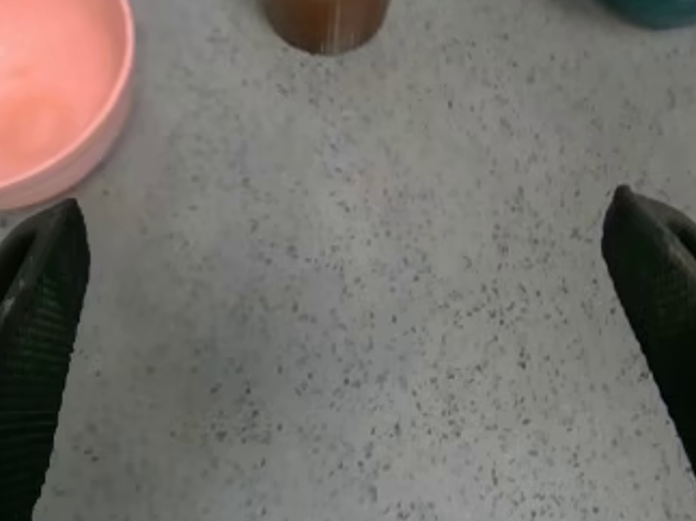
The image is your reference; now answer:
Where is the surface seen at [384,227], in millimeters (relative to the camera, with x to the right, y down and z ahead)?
(18, -18, 367)

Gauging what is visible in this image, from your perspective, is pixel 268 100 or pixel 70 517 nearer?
pixel 70 517

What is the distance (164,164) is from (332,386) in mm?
149

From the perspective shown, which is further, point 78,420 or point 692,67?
point 692,67

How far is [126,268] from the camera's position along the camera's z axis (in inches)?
13.83

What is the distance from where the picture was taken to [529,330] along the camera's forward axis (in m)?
0.355

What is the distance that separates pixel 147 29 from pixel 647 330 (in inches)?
14.22

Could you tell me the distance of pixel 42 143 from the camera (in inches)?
14.27

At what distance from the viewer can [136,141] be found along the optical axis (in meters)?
0.375

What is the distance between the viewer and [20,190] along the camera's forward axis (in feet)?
0.974

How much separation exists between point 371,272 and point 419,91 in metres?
0.111

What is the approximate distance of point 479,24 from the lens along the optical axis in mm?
410

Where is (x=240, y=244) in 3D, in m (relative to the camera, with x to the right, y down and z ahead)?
(-0.057, -0.009, 0.360)

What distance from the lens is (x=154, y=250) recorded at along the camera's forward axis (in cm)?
35.5

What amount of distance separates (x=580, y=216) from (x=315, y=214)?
0.140 m

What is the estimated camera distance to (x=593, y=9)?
418mm

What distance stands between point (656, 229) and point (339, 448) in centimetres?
24.6

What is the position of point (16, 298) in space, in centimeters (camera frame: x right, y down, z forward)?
(-4.4, 0.5, 8.9)

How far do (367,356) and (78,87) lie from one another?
0.210 meters

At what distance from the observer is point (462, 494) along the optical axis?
0.328m

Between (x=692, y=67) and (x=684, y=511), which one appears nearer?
(x=684, y=511)
